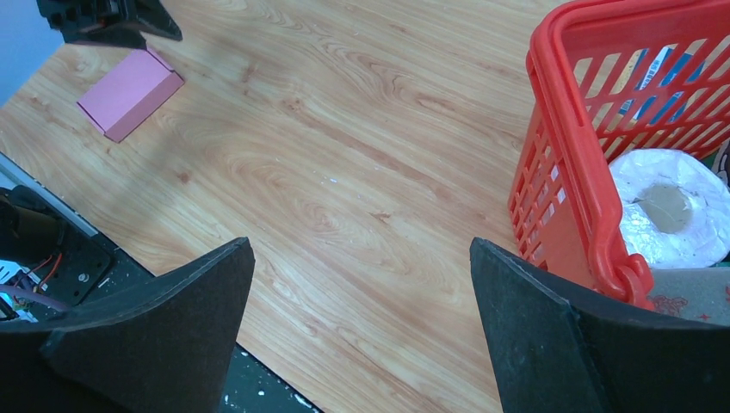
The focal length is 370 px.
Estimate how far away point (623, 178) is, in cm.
29.1
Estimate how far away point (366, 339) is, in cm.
38.6
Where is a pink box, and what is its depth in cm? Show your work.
Pixel: (140, 83)
Edge pixels: (95, 125), (165, 61)
Size in the image = sqrt((165 - 95)^2 + (125 - 61)^2) = 95 px
True size: about 12.8 cm
Distance from the camera = focal length * true size / size in the image = 370 * 12.8 / 95 = 49.9 cm
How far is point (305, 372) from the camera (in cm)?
38.4
